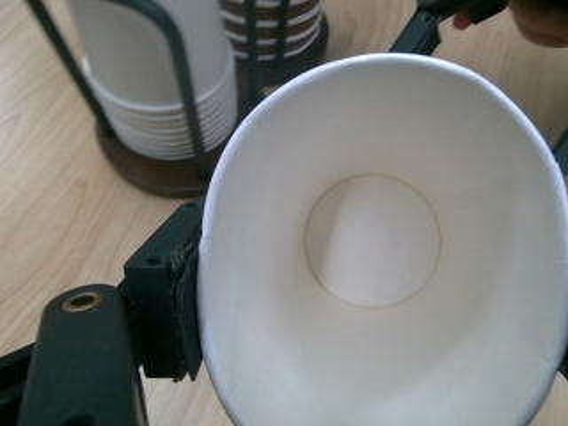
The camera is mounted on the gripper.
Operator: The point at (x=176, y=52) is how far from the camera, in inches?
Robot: ~6 inches
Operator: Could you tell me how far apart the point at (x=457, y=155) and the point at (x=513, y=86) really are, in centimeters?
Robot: ~27 centimeters
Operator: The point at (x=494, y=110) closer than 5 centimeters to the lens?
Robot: no
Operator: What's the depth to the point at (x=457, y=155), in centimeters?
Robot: ~9 centimeters
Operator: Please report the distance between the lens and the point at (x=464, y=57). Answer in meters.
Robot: ~0.31 meters
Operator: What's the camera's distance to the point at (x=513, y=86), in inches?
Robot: ~12 inches
